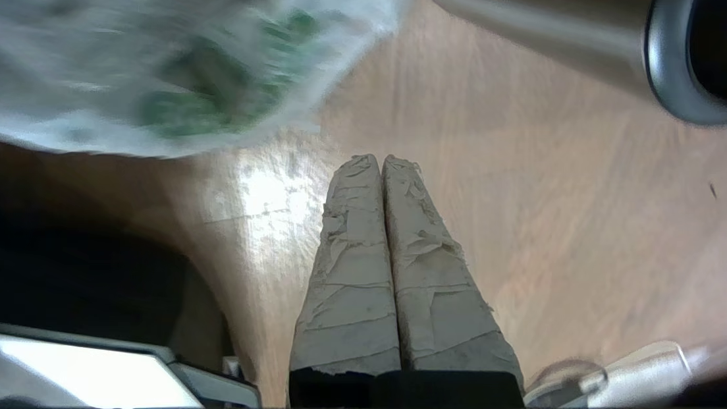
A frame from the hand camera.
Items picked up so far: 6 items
I want the one farther from the camera, the spot at pixel (318,116) or the bag at (151,54).
Answer: The spot at pixel (318,116).
camera to the bin at (545,22) distance pls
Roughly is fine.
Answer: Around 0.31 m.
depth from camera for the spot at pixel (307,250)
Roughly is fine.
Answer: Around 0.65 m.
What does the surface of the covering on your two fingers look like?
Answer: Wrinkled and creased
What depth does the camera see the spot at pixel (589,28) at? Roughly is fine.
Answer: Around 0.27 m.
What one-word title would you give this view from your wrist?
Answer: Floor
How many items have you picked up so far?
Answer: I have picked up 6 items so far.
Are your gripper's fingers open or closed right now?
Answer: Closed, or nearly so
